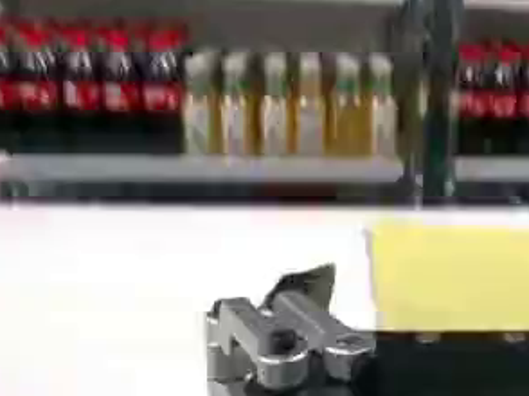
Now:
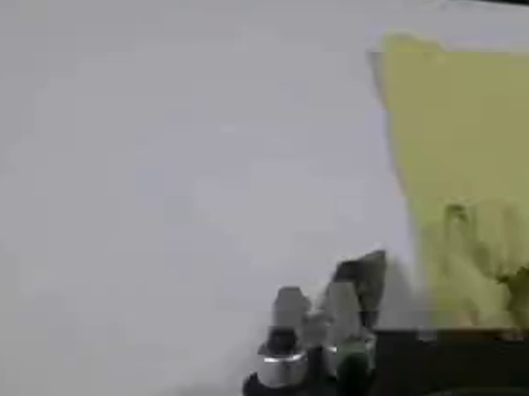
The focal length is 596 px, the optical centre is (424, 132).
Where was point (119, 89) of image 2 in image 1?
[161, 304]
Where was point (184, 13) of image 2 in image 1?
[204, 242]
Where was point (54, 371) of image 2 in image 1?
out of view
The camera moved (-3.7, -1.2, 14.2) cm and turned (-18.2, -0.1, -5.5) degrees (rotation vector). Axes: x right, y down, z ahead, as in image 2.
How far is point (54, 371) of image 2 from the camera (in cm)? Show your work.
In image 1: out of view, so can't triangulate
Depth by eye: about 17.8 cm
